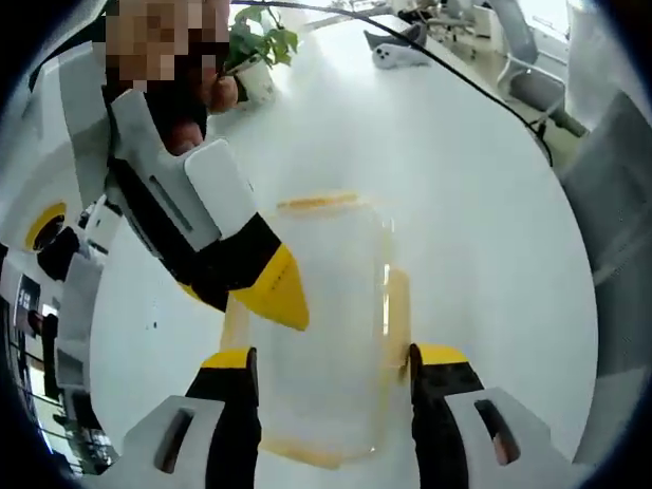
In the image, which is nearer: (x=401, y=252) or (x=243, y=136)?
(x=401, y=252)

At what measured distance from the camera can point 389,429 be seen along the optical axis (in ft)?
0.429

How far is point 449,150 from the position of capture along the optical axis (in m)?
0.226

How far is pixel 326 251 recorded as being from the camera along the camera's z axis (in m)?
0.224

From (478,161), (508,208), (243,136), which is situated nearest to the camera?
(508,208)

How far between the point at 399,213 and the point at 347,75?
16.08 inches

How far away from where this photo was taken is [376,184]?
240 mm

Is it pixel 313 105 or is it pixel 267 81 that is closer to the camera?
pixel 313 105

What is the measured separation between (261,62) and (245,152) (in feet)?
0.863

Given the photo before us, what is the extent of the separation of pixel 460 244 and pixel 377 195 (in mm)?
100

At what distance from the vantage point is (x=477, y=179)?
198mm

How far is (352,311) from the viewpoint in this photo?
189 mm

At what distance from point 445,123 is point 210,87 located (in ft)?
0.970

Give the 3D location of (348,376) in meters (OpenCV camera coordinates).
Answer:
(0.018, 0.110, 0.164)

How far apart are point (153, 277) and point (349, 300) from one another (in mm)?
367

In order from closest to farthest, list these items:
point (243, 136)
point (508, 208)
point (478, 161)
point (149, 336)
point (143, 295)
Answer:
point (508, 208) < point (478, 161) < point (149, 336) < point (143, 295) < point (243, 136)

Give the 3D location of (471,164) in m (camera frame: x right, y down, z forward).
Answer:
(0.168, -0.093, 0.208)

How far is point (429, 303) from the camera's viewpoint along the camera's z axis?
16.8 cm

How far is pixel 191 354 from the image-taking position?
0.225m

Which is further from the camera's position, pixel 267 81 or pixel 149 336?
pixel 267 81

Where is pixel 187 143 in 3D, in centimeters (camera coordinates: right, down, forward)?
(-4.8, -3.5, 6.1)

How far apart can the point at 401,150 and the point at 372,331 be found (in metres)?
0.211

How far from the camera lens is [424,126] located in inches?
10.13
